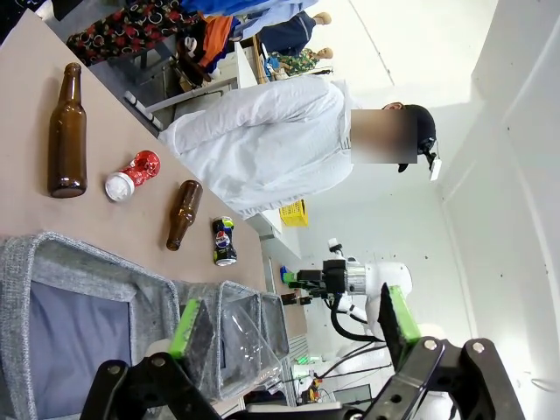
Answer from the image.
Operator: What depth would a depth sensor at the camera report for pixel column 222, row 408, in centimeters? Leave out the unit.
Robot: 63
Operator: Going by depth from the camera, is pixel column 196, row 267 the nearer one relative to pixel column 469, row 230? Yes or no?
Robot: Yes
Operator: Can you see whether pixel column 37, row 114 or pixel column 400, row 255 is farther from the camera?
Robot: pixel column 400, row 255
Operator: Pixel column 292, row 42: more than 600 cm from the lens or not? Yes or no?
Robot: No
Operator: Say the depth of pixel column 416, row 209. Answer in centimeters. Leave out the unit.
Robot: 394
